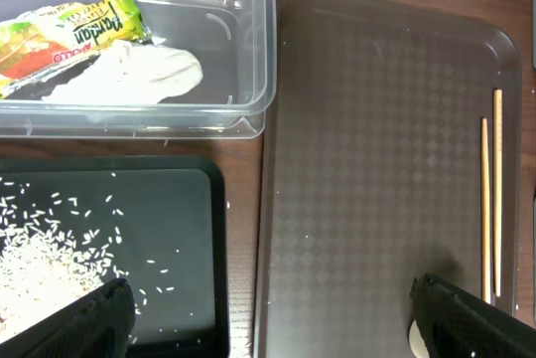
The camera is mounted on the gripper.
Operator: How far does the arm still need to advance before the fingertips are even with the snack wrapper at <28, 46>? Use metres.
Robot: 0.206 metres
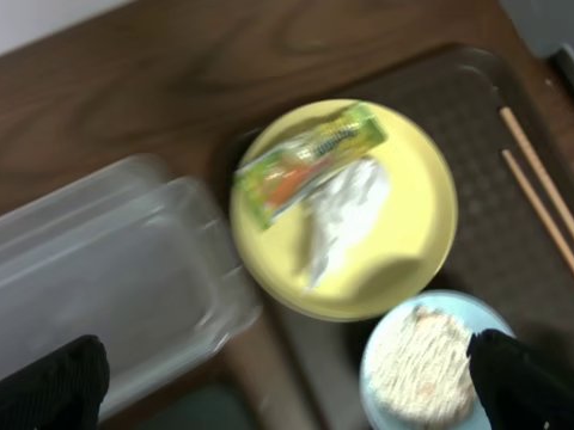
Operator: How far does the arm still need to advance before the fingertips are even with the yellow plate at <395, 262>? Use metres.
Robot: 0.213 metres
